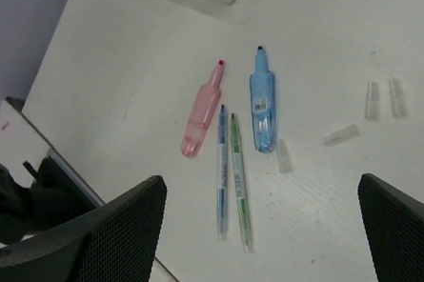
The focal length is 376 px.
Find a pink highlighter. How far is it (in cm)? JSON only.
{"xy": [201, 121], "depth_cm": 42.1}
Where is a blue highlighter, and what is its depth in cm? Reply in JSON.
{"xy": [262, 100], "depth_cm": 37.9}
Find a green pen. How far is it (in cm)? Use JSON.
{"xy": [240, 186], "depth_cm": 38.5}
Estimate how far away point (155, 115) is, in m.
0.48
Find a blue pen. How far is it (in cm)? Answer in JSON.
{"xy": [221, 173], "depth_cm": 40.0}
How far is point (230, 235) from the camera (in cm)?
39.0
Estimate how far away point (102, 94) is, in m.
0.54
